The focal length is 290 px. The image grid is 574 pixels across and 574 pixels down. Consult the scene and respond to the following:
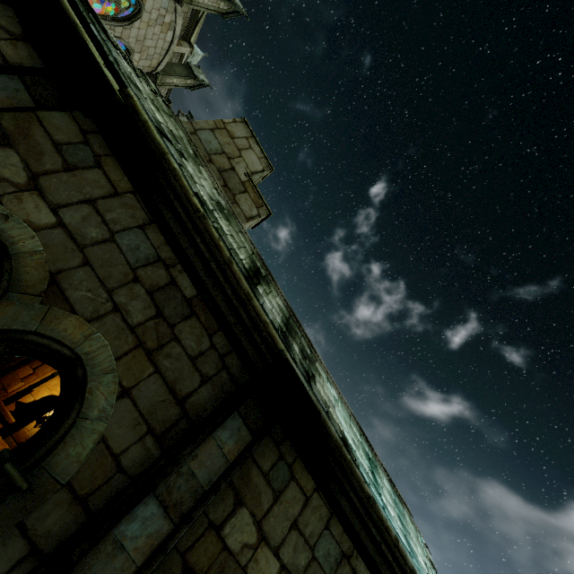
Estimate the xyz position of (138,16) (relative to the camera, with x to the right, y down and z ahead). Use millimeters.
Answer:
(-8469, -15428, 16375)

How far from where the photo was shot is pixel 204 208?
3777 mm

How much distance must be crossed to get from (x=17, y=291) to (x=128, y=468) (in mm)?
1622

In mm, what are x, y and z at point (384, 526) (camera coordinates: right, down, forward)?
(1148, 2819, 3385)

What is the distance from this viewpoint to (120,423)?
2.33m

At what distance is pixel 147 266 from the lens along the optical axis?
9.23 ft

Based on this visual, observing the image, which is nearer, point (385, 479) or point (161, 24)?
point (385, 479)

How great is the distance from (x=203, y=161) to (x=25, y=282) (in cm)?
376

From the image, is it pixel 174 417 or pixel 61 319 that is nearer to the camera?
pixel 61 319

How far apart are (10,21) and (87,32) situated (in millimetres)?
701

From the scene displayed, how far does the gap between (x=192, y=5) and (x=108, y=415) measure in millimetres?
23600

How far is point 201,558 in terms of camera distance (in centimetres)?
241

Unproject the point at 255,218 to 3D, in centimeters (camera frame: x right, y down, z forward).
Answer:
(-66, -142, 595)

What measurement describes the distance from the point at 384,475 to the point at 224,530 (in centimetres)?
411

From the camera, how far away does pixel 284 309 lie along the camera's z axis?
201 inches

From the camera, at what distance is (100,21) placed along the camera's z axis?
12.5 ft

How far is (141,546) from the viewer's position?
6.84 ft

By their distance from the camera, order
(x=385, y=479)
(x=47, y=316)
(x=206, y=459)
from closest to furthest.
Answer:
(x=47, y=316), (x=206, y=459), (x=385, y=479)

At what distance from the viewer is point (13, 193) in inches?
91.7

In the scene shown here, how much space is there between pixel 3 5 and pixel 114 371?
147 inches

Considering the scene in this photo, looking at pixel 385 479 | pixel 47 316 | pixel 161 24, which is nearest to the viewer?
pixel 47 316

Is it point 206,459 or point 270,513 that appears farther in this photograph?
point 270,513

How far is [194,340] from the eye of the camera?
2891mm
